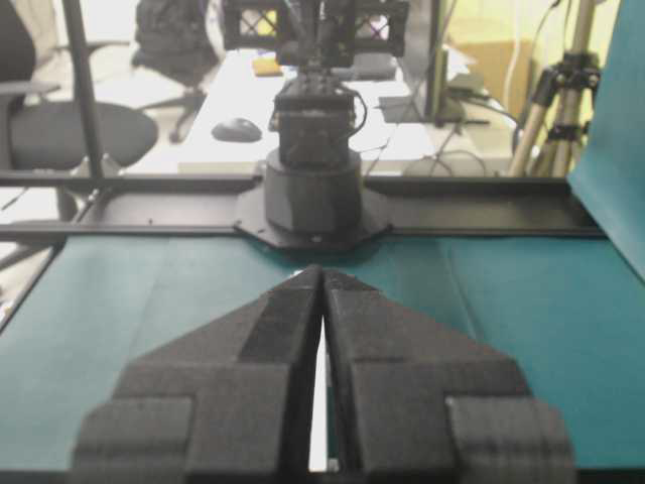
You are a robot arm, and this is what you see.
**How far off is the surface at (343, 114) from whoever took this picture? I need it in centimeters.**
about 66.6 centimetres

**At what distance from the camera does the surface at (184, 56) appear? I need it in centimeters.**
about 223.9 centimetres

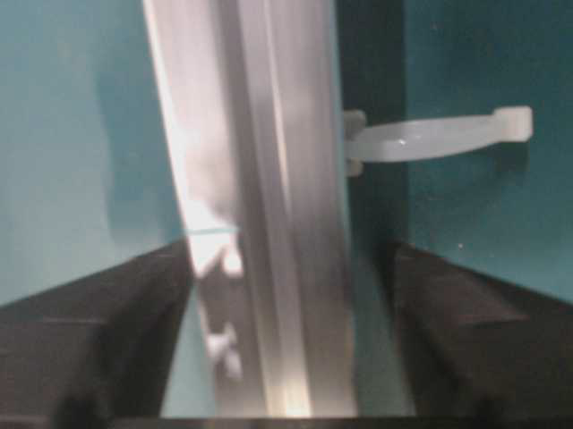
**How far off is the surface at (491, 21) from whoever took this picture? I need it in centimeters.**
about 14.4 centimetres

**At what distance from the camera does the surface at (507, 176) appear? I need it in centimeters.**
about 16.1 centimetres

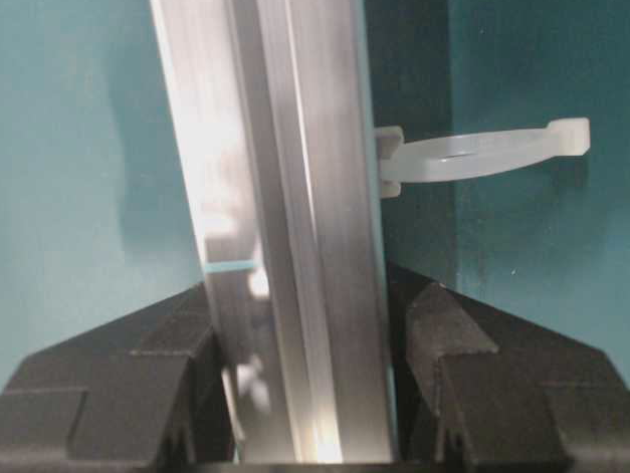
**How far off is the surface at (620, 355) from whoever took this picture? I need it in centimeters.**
about 17.7 centimetres

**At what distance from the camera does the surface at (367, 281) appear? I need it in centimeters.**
about 10.7 centimetres

